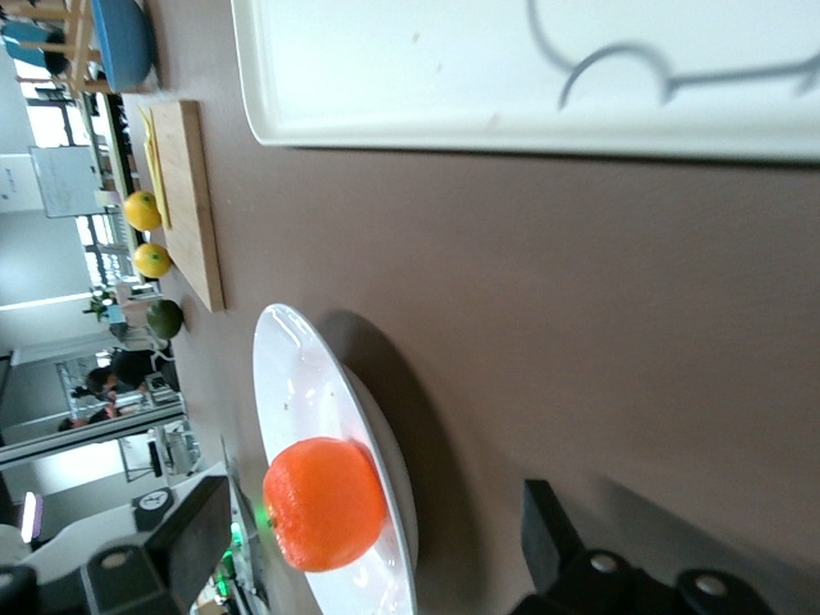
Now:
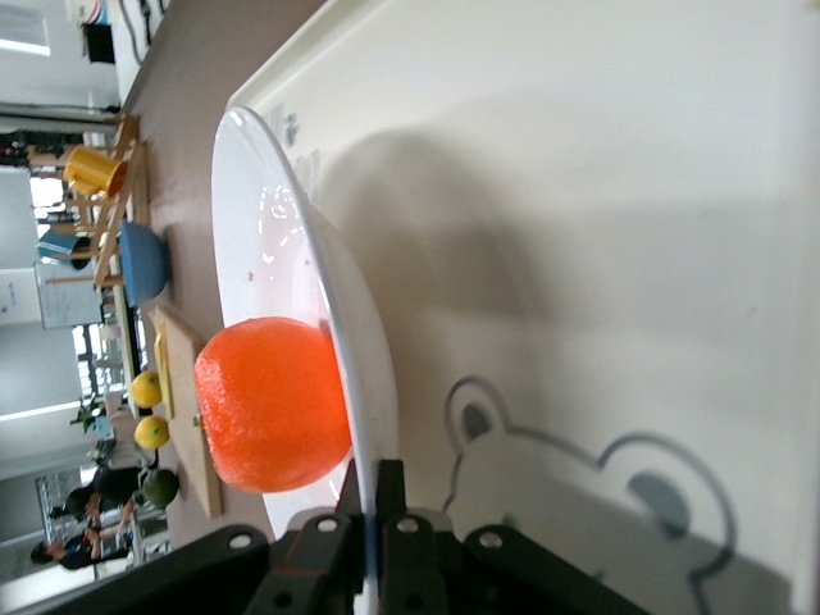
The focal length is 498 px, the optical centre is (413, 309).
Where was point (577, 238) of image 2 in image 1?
out of view
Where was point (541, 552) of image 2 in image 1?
on the gripper
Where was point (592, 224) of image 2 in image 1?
out of view
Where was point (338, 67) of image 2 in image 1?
out of view
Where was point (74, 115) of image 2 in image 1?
out of view
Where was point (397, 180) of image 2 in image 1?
out of view
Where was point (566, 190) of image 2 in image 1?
out of view
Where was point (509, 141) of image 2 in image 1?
out of view
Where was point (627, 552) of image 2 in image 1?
out of view
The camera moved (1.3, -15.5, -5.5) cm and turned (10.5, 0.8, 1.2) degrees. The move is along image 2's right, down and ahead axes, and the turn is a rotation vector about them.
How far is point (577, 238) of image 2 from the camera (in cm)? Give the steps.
Match in image 1: out of view, so can't triangulate
Depth by eye ≈ 13.4 cm
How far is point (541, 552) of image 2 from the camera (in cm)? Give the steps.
Match in image 1: it moves with the camera, so can't triangulate
Depth by eye ≈ 10.6 cm
